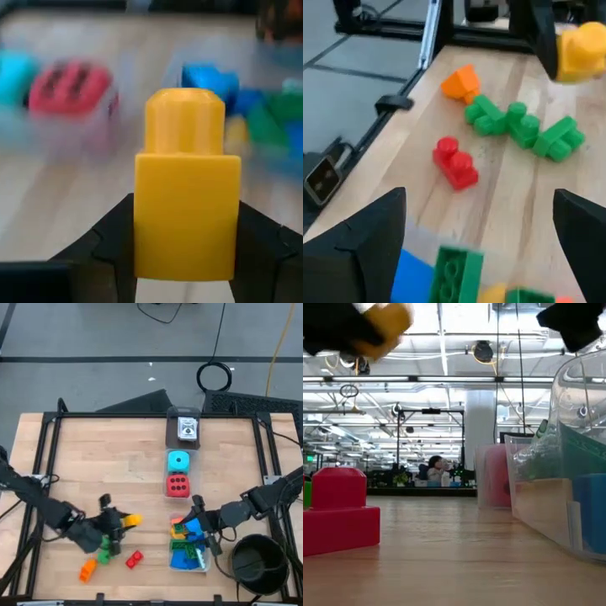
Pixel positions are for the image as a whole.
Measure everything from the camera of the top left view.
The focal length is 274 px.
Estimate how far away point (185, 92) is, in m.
0.087
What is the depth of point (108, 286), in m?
0.057
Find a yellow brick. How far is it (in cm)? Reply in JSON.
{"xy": [189, 195], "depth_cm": 8.1}
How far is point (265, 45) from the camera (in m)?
0.411
